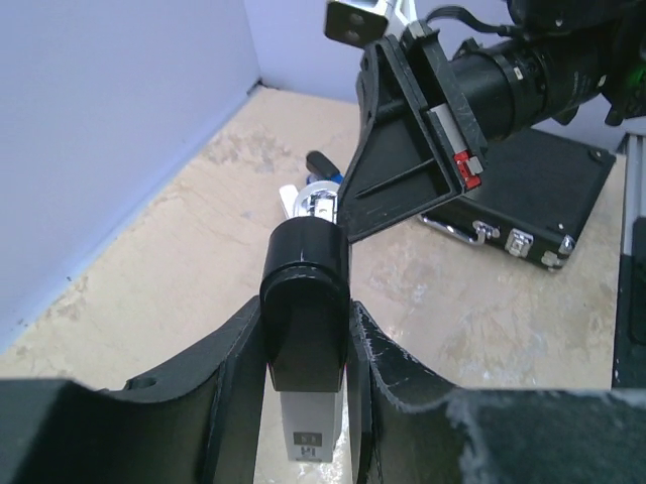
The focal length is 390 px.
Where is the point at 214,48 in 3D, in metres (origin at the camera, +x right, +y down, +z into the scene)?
(-0.221, -0.378, 0.751)

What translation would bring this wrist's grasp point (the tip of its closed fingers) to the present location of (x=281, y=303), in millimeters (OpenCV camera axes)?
(-6, -7, -32)

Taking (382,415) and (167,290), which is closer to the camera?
(382,415)

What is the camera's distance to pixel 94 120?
22.70 inches

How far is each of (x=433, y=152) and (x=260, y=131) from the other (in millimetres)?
604

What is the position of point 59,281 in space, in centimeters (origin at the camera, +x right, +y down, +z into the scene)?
(-40.5, 5.5, 58.3)

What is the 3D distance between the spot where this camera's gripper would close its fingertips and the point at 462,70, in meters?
0.172

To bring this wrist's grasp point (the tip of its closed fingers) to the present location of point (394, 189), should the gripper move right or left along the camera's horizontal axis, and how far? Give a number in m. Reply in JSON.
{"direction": "right", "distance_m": 0.046}

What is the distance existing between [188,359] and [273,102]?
2.659 feet

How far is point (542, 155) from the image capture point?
563mm

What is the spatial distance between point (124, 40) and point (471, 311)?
0.628 metres

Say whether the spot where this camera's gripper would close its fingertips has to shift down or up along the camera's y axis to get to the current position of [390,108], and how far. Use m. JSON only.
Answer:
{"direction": "up", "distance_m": 0.103}

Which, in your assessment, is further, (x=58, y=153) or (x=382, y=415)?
(x=58, y=153)

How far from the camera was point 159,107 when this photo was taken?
67.6cm

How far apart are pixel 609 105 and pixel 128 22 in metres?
0.760

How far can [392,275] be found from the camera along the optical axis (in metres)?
0.536

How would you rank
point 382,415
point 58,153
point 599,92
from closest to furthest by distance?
point 382,415 → point 599,92 → point 58,153

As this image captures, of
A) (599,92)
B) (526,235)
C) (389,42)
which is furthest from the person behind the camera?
(526,235)

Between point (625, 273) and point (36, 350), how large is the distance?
2.542ft

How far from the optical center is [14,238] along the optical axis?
0.524 m

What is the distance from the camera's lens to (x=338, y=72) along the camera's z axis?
0.801 metres

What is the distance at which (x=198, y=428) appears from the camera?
0.205ft

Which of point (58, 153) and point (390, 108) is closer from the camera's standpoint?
point (390, 108)

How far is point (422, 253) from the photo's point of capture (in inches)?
21.79

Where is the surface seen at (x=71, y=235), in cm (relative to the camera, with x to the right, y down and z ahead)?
(-39.4, -1.5, 59.4)

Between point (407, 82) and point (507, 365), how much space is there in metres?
0.360

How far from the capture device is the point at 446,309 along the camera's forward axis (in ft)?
1.633
